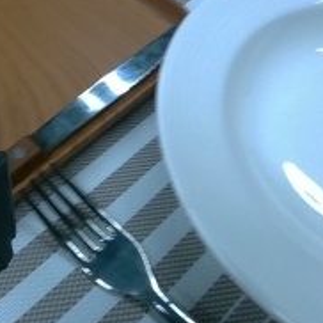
Q1. What is the depth value of the fork at pixel (114, 258)? No need to be exact.
A1. 16cm

Q2. So how far away from us is point (260, 213) in this picture? No need to be exact.
A2. 15cm

Q3. What's the distance from my viewpoint to point (139, 263)? No need to be exact.
A3. 16cm

